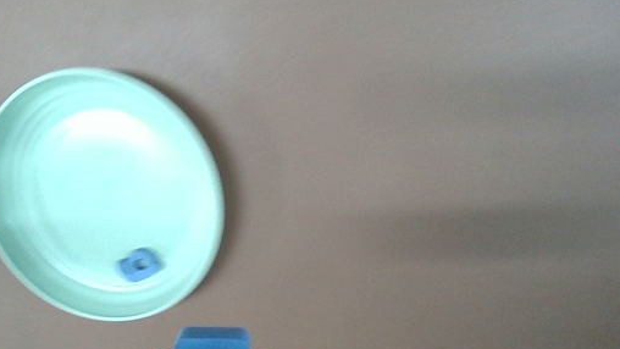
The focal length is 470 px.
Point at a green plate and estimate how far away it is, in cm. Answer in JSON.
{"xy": [99, 192], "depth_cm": 38.1}
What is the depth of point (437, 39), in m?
0.309
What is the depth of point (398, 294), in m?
0.366
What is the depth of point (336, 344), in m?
0.388
